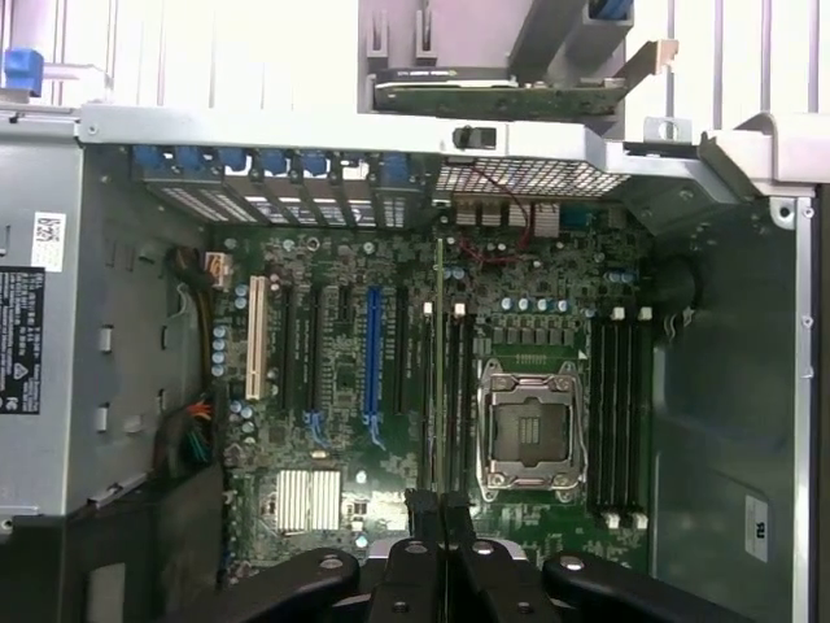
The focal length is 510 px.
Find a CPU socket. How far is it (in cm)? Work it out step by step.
Position in the image: (532, 441)
Opposite edges: (531, 374), (531, 489)
Span in the image = 489 - 374 = 115 px
Real span ≈ 8.3 cm
Distance from the camera = focal length · real span / span in the image = 510 · 8.3 / 115 = 36.8 cm
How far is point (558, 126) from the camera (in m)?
0.23
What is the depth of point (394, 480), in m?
0.37
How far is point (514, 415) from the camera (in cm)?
37.1
